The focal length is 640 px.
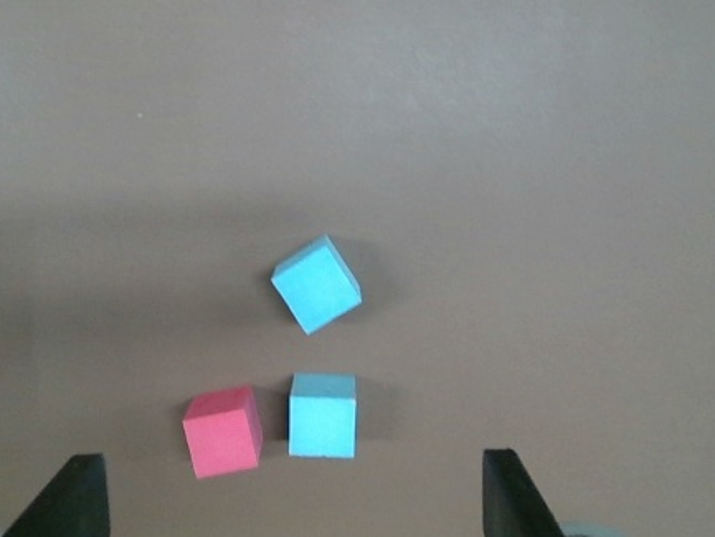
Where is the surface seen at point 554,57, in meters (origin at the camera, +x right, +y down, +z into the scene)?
(0.185, -0.199, 0.593)

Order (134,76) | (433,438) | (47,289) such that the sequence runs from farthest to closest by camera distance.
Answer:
(433,438)
(47,289)
(134,76)

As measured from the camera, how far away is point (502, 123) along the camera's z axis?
0.605 meters

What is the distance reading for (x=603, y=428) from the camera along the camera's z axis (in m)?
0.679

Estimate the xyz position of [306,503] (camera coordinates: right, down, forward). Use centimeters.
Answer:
(-5.4, 24.6, 68.5)

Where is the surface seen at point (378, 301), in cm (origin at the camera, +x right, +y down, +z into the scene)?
(2.1, 3.2, 63.9)

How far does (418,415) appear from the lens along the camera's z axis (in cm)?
66.8

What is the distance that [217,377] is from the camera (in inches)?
25.58

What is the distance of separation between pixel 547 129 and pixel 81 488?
559 millimetres

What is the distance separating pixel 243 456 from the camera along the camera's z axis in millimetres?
607

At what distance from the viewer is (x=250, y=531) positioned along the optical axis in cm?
69.0

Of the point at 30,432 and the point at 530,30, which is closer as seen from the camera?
the point at 530,30

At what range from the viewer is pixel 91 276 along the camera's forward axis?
62.2 centimetres

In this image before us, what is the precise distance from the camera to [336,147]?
604 mm

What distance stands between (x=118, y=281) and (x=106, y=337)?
2.34 inches

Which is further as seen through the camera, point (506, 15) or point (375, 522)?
point (375, 522)

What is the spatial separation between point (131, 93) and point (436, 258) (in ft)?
1.089

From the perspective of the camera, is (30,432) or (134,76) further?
(30,432)

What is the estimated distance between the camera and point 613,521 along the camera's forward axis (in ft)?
2.308

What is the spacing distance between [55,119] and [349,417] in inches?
15.51

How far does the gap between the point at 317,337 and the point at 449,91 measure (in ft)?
0.893

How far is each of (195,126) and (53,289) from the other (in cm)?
21.6

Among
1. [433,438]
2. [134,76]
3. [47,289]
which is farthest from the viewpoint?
[433,438]
